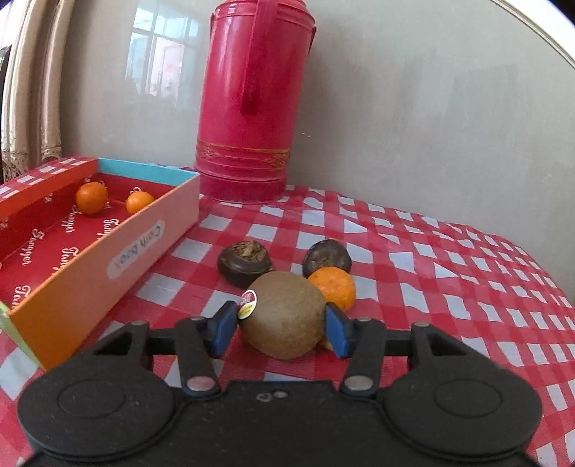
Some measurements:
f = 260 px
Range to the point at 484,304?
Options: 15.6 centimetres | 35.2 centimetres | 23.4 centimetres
23.4 centimetres
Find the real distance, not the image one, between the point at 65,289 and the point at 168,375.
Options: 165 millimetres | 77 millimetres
77 millimetres
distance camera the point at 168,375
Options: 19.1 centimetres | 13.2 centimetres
13.2 centimetres
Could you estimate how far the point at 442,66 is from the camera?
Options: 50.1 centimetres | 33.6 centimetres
33.6 centimetres
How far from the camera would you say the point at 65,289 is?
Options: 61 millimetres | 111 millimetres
111 millimetres
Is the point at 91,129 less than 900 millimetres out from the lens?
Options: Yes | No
Yes
